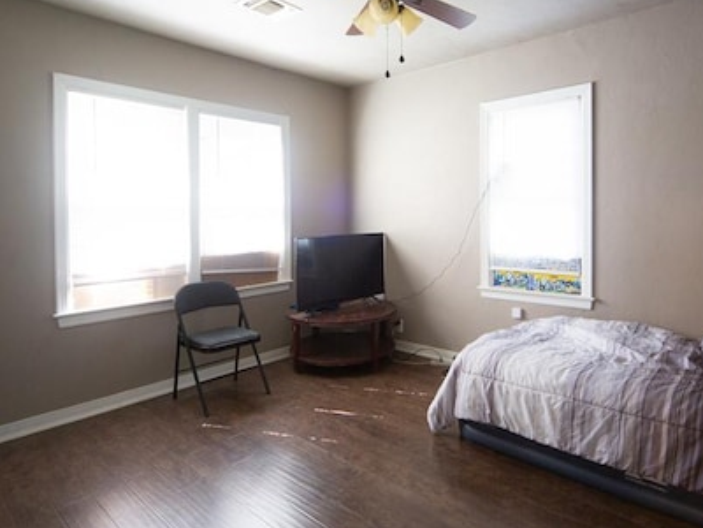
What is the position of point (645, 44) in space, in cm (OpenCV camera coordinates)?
(205, -152, 263)

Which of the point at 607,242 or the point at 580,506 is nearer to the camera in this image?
the point at 580,506

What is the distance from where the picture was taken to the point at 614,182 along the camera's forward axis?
2.90 meters

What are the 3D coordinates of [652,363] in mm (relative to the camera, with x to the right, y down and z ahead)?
(1593, 522, 2142)

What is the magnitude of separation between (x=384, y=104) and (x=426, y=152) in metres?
0.76

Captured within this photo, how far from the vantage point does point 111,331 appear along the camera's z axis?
350cm

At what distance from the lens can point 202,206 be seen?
3.87m

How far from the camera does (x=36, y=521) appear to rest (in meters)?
2.34

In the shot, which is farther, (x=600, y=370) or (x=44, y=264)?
(x=44, y=264)

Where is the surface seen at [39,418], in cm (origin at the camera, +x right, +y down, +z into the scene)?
(-191, 94, 326)

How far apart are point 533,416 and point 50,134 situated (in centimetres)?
344

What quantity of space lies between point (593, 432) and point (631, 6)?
8.88ft

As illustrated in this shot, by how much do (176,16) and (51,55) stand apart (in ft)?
2.66

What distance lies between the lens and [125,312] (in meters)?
3.53

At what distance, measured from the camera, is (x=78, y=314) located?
11.0ft

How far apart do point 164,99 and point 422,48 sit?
209cm

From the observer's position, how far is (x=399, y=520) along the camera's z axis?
2.06 meters

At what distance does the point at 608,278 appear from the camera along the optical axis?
3.00 m

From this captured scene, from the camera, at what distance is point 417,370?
3905 millimetres

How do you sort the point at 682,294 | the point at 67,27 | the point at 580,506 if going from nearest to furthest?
the point at 580,506, the point at 682,294, the point at 67,27

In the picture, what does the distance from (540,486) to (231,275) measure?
294cm

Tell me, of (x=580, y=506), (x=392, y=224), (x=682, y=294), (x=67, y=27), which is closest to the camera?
(x=580, y=506)
